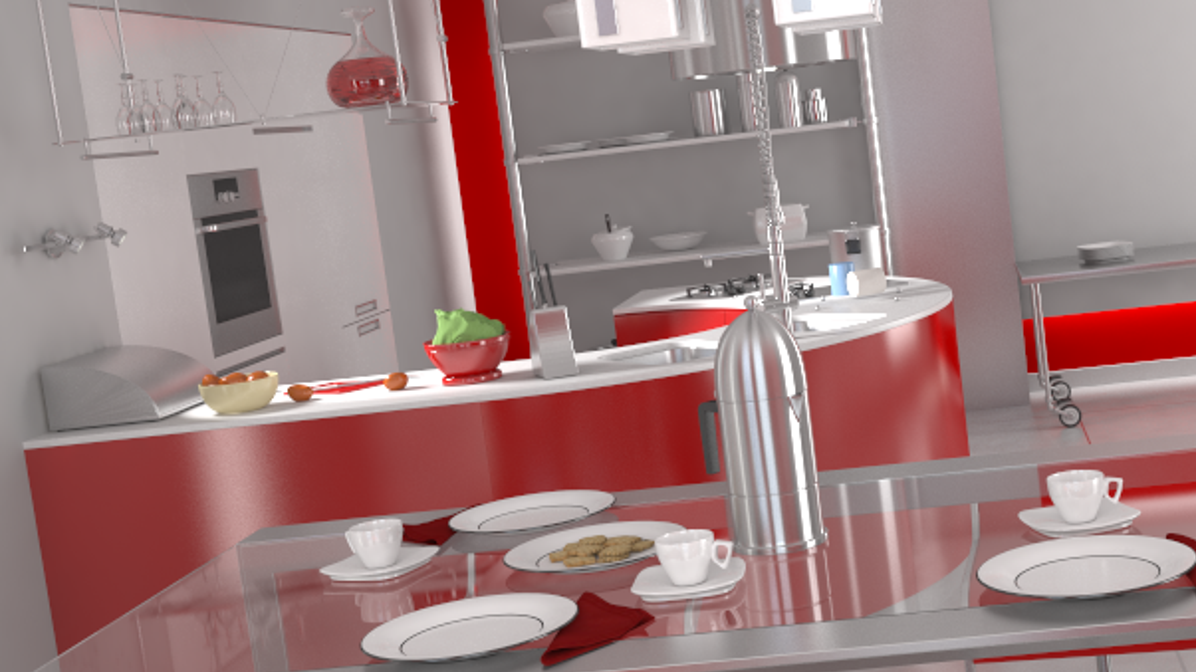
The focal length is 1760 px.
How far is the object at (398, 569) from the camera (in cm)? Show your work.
Opposite edges: (320, 572), (437, 547)
Real span ~ 14.4 cm
Span in pixels = sqrt((437 - 320)**2 + (572 - 547)**2) = 120 px
Distance from the camera = focal length * real span / span in pixels = 1760 * 14.4 / 120 = 211.2 cm
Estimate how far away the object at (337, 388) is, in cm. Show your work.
Opposite edges: (286, 391), (385, 384)
Real span ~ 27.3 cm
Span in pixels = sqrt((385 - 286)**2 + (391 - 384)**2) = 99 px
Distance from the camera = focal length * real span / span in pixels = 1760 * 27.3 / 99 = 485.3 cm
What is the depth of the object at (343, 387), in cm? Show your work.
Opposite edges: (316, 386), (408, 380)
Real span ~ 25.5 cm
Span in pixels = sqrt((408 - 316)**2 + (386 - 380)**2) = 92 px
Distance from the camera = focal length * real span / span in pixels = 1760 * 25.5 / 92 = 487.8 cm
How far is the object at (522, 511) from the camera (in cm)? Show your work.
Opposite edges: (450, 525), (614, 498)
Real span ~ 21.6 cm
Span in pixels = sqrt((614 - 450)**2 + (525 - 498)**2) = 166 px
Distance from the camera = focal length * real span / span in pixels = 1760 * 21.6 / 166 = 229.0 cm
